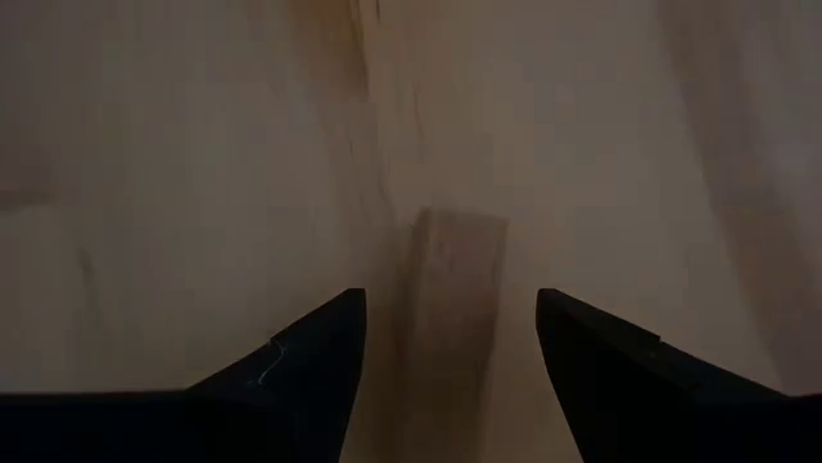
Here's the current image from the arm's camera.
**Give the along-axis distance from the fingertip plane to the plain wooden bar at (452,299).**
1.6 centimeters

